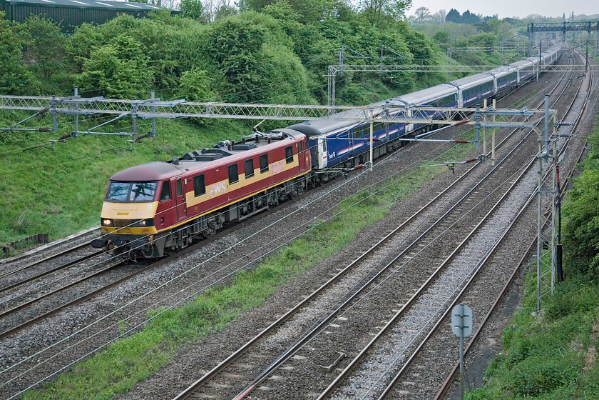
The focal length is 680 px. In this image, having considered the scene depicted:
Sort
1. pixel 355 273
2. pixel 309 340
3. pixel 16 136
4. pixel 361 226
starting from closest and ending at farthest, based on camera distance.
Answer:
1. pixel 309 340
2. pixel 355 273
3. pixel 361 226
4. pixel 16 136

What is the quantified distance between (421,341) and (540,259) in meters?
5.31

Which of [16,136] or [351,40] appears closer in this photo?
[16,136]

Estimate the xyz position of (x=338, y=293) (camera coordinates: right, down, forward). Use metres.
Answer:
(1.18, 2.86, 20.78)

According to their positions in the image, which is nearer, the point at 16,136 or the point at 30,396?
the point at 30,396

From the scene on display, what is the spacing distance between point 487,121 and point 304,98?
33.6 m

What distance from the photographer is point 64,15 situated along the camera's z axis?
45.7 m

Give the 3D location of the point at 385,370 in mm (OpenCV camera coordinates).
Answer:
(1995, 3948, 15836)

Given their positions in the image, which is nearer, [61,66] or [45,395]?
[45,395]

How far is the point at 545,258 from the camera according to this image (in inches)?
880

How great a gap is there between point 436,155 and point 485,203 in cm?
1047

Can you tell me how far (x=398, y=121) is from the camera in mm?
24453

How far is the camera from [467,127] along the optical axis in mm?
50094

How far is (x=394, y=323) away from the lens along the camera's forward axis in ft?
61.0

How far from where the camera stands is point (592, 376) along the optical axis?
13.4 metres

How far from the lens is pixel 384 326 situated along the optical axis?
18422mm

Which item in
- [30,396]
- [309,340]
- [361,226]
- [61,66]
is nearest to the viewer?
[30,396]

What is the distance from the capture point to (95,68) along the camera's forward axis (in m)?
39.8

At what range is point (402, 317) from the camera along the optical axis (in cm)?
1903

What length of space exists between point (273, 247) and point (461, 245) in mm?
6930

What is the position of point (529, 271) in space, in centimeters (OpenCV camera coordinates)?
(752, 234, 2230)

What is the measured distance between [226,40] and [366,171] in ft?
55.8

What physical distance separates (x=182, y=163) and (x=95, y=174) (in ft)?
33.5
